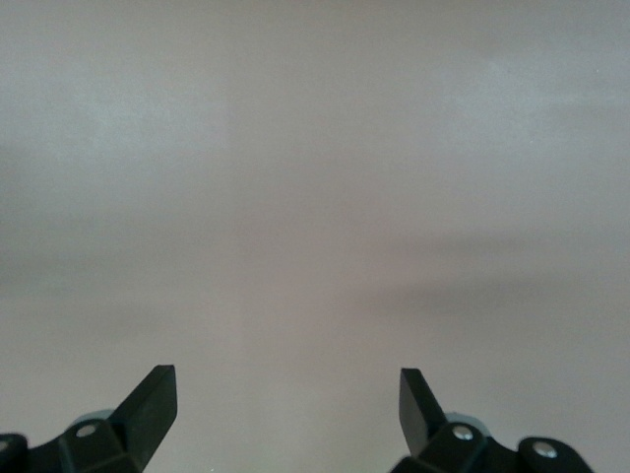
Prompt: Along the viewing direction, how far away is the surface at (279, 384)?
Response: 58.0 cm

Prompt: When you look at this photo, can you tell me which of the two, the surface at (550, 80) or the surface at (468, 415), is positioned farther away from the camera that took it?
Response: the surface at (468, 415)

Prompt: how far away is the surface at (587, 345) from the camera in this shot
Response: 58.7 cm

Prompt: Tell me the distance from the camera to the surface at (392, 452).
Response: 60.8 cm

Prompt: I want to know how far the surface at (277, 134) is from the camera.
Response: 51.7 cm

